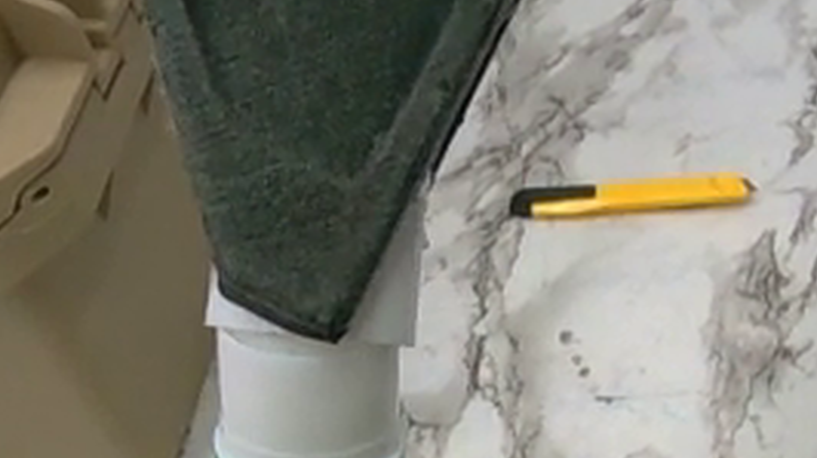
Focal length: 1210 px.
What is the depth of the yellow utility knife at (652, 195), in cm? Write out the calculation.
Actual size ≈ 10.6 cm
Opposite edges: (510, 206), (752, 188)
Size in pixels = √((752 − 510)² + (206 − 188)²) = 243 px
Depth = focal length × actual size / size in pixels = 1210 × 10.6 / 243 = 52.8 cm
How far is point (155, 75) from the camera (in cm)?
42.5
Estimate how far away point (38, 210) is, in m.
0.35
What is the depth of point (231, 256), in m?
0.10
